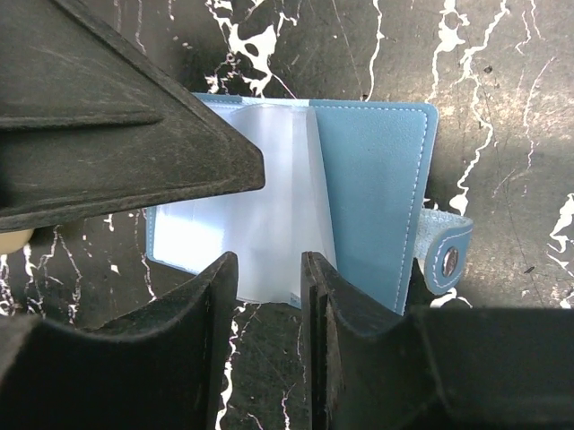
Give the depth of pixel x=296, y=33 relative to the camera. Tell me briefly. Somewhere near 171 mm.
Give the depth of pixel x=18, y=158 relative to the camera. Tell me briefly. Somewhere near 86 mm.
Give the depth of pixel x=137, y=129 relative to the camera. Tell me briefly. Somewhere near 94 mm.
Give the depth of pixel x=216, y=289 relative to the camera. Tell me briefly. Somewhere near 102 mm.
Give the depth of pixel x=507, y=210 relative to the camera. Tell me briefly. Somewhere near 147 mm.
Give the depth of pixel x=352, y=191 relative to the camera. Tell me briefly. Somewhere near 145 mm.
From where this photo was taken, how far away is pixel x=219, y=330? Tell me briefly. 106 mm from the camera.
